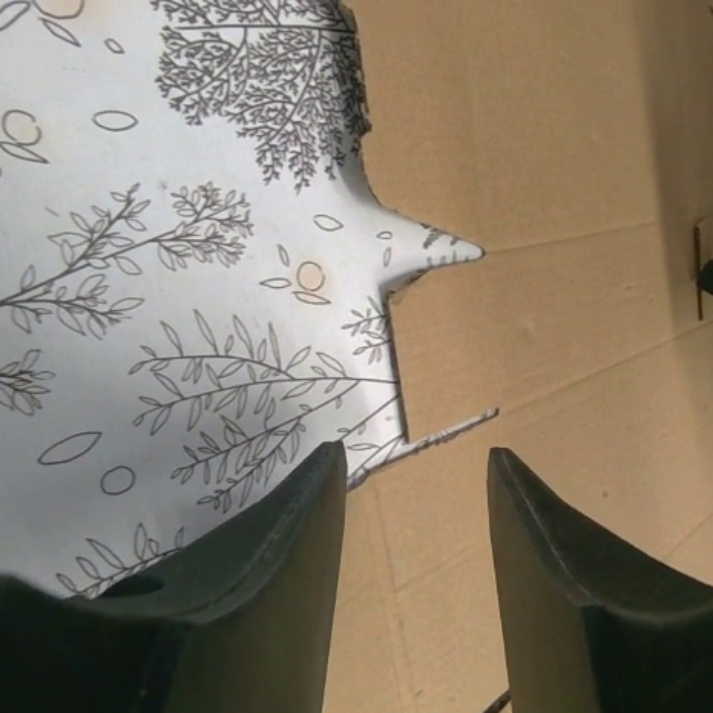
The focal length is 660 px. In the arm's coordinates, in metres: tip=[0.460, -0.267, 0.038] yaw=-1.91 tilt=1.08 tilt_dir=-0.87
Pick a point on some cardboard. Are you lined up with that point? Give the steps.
Cardboard: pixel (568, 138)
Spot straight below the gripper: (349, 447)
Error right in the picture: about 0.086 m
Error up in the picture: about 0.098 m
Picture right, in the arm's axes = (cos(yaw), sin(yaw)) = (cos(-1.91), sin(-1.91)) = (-0.333, -0.943)
Picture up, in the arm's axes = (-sin(yaw), cos(yaw)) = (0.943, -0.333)
Move = error right * picture right + error up * picture up = 0.086 * (-0.333, -0.943) + 0.098 * (0.943, -0.333) = (0.064, -0.114) m
Target = tip + move = (0.460, -0.267) + (0.064, -0.114) = (0.524, -0.381) m
Length of the move = sqrt(0.064^2 + (-0.114)^2) = 0.131 m
Lined up (within 0.02 m)? 0.131 >= 0.02, so no
